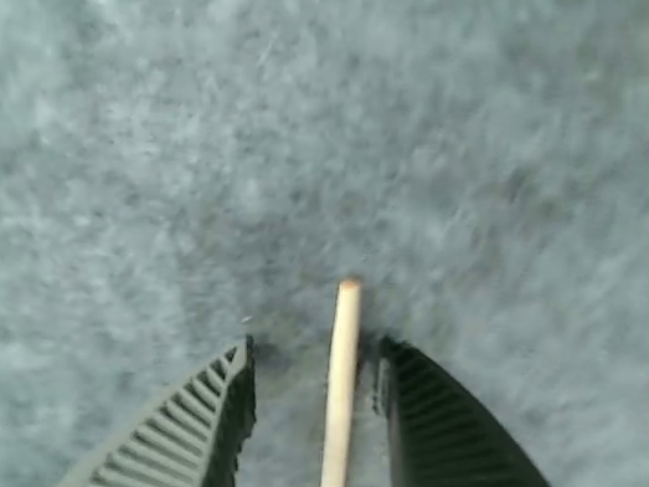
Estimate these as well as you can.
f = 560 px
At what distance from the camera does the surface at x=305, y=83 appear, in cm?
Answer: Somewhere near 9.9 centimetres.
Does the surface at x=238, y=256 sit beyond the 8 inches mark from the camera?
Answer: Nope
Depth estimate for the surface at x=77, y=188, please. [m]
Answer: Around 0.104 metres.
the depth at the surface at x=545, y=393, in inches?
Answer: It's roughly 5.1 inches from the lens.
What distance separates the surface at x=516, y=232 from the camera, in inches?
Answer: Roughly 4.5 inches.
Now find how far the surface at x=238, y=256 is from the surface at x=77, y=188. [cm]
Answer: They're about 3.3 centimetres apart.
